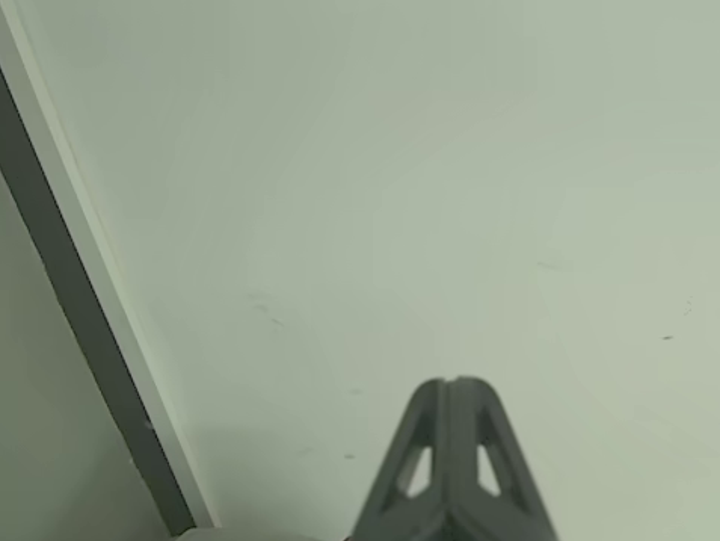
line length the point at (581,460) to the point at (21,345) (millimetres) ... 564
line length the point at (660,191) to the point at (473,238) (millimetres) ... 163
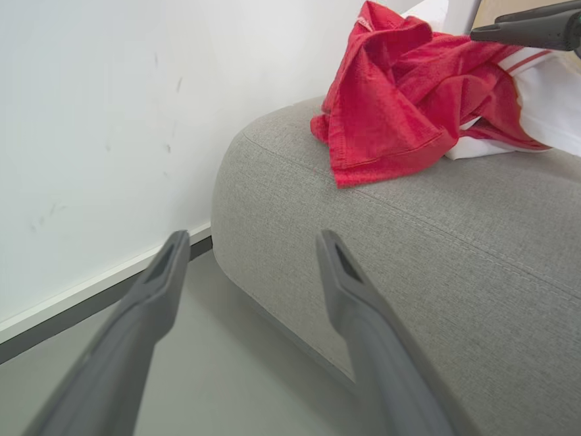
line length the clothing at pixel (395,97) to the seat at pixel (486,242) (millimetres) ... 150
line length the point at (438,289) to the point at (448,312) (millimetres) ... 21
